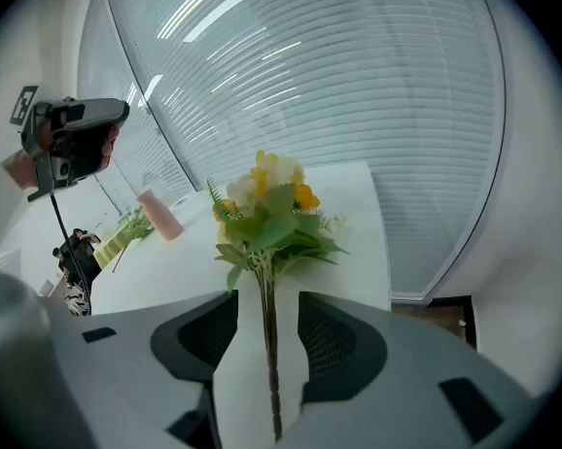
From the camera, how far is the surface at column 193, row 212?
About 423 millimetres
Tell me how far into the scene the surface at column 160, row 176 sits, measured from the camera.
About 694 millimetres
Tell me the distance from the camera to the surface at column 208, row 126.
About 402 millimetres
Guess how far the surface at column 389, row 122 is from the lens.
About 242 millimetres
